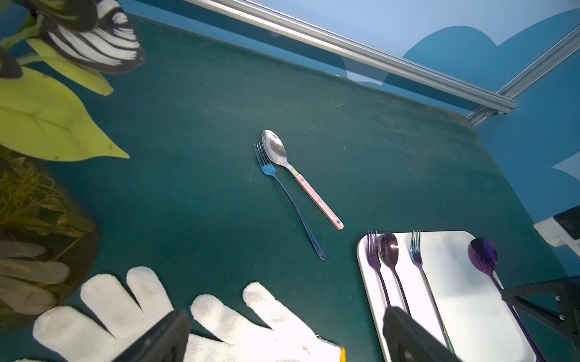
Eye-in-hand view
- Is the silver spoon at (275,148) left or right of the gripper, and by how much, in cm? Number only. Use signs: + is right.
= -2.0
- Is the white tray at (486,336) left or right of the gripper, and by how much, in cm? Number only. Use signs: + is right.
= 33.3
- Is the purple fork left or right of the gripper, and by how much, in cm? Number only. Count right as positive.
= 14.0
- Is the white glove at (252,343) left or right of the gripper, and by how much, in cm? Number only. Use signs: + is right.
= -3.8
- Is the dark spoon at (389,244) left or right of the gripper, and by how much, in cm? Number only. Count right as positive.
= 17.1
- How far is the white glove at (252,343) beyond where the jaws currently end, along the gripper axis, in cm? Number only.
= 7.1
